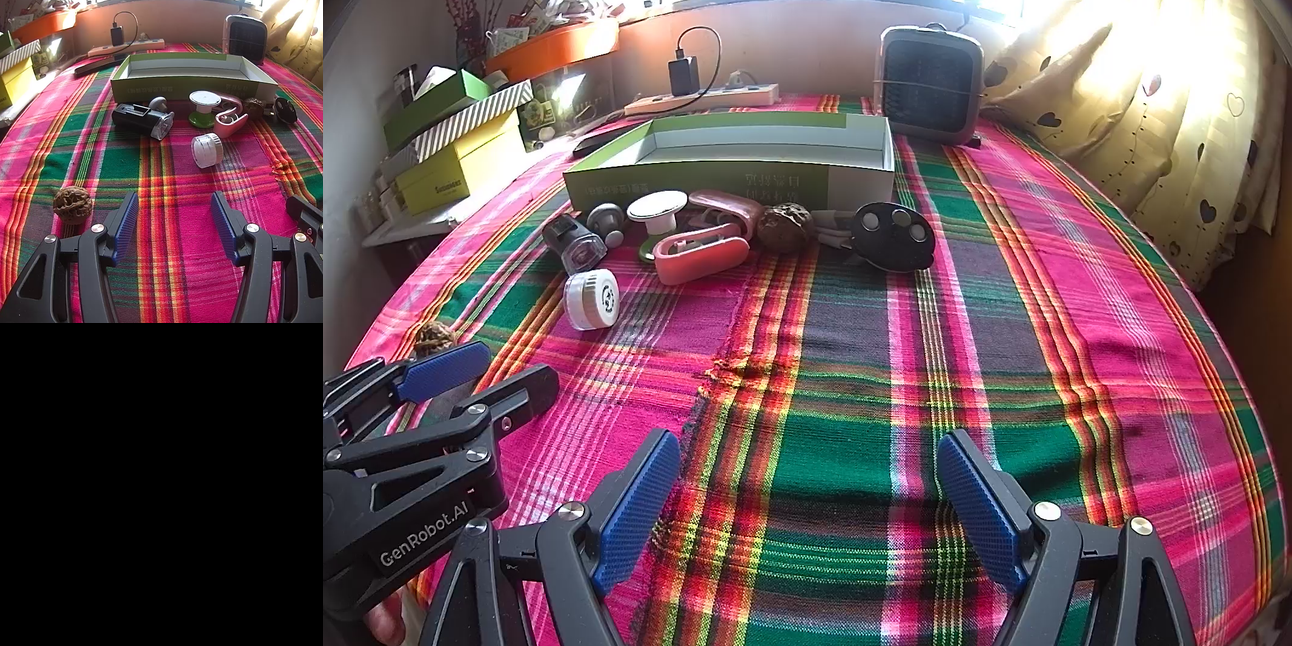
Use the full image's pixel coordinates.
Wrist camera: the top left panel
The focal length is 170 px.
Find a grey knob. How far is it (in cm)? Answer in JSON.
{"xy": [157, 102], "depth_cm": 18.2}
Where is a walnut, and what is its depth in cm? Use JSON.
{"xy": [254, 107], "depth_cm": 18.7}
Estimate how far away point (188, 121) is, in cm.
19.5
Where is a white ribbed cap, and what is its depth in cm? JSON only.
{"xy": [207, 150], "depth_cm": 13.1}
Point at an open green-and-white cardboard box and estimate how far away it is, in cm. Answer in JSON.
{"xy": [190, 86], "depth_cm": 20.7}
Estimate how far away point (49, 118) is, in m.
0.210
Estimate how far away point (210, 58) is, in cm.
30.5
